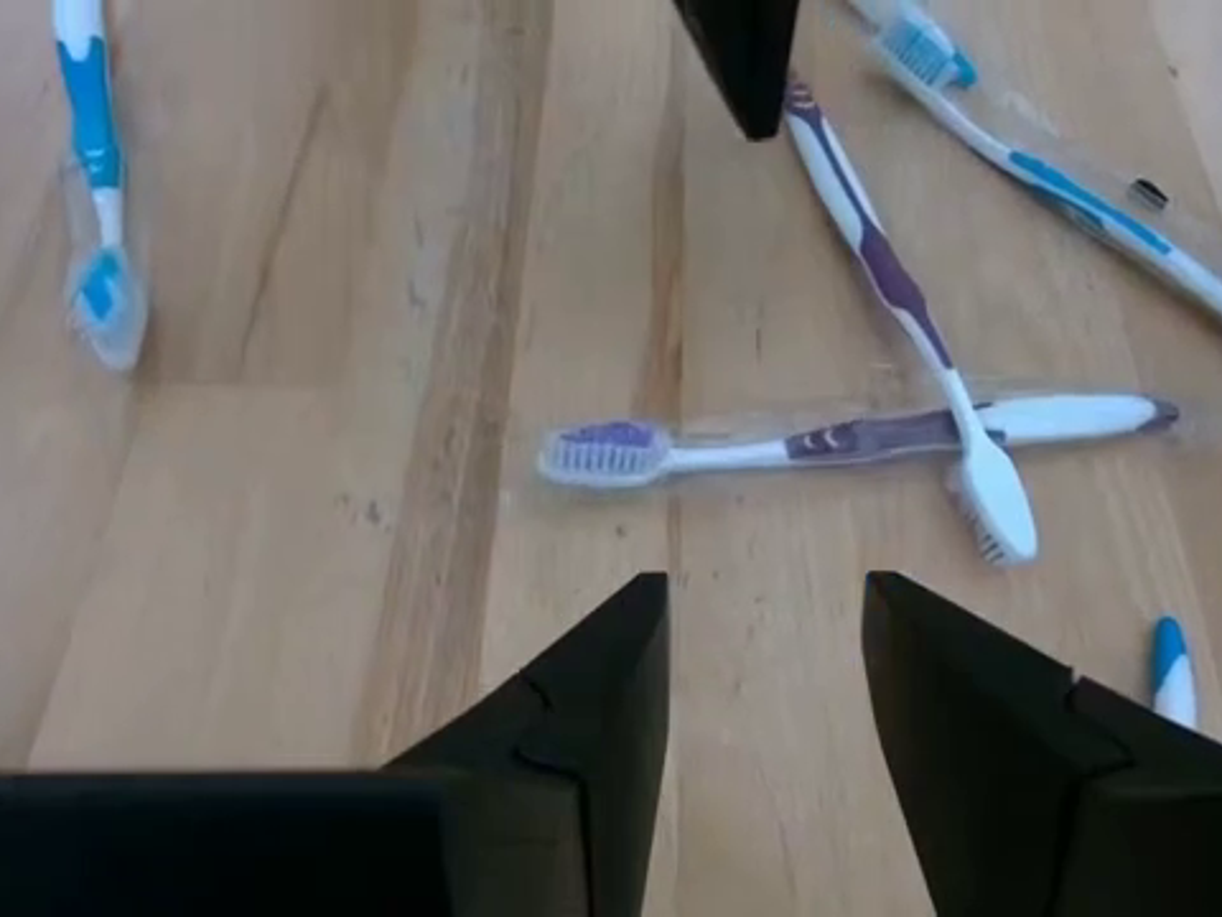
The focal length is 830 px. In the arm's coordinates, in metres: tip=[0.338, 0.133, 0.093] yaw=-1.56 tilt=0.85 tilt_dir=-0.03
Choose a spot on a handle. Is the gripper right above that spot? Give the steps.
Handle: pixel (90, 136)
Spot straight below the gripper: (713, 733)
Error right in the picture ≈ -0.183 m
Error up in the picture ≈ 0.161 m
Picture right, in the arm's axes = (cos(yaw), sin(yaw)) = (cos(-1.56), sin(-1.56)) = (0.011, -1.000)
Picture up, in the arm's axes = (-sin(yaw), cos(yaw)) = (1.000, 0.011)
Move = error right × picture right + error up × picture up = -0.183 × (0.011, -1.000) + 0.161 × (1.000, 0.011) = (0.159, 0.185) m
Target = tip + move = (0.338, 0.133) + (0.159, 0.185) = (0.497, 0.318) m
Length of the move = √(0.159² + 0.185²) = 0.244 m
Lined up (within 0.02 m)? 0.244 ≥ 0.02, so no
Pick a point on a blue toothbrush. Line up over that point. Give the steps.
Blue toothbrush: pixel (113, 309)
Spot straight below the gripper: (713, 733)
Error right in the picture ≈ -0.151 m
Error up in the picture ≈ 0.094 m
Picture right, in the arm's axes = (cos(yaw), sin(yaw)) = (cos(-1.56), sin(-1.56)) = (0.011, -1.000)
Picture up, in the arm's axes = (-sin(yaw), cos(yaw)) = (1.000, 0.011)
Move = error right × picture right + error up × picture up = -0.151 × (0.011, -1.000) + 0.094 × (1.000, 0.011) = (0.092, 0.152) m
Target = tip + move = (0.338, 0.133) + (0.092, 0.152) = (0.430, 0.285) m
Length of the move = √(0.092² + 0.152²) = 0.178 m
Lined up before moving (within 0.02 m)? 0.178 ≥ 0.02, so no
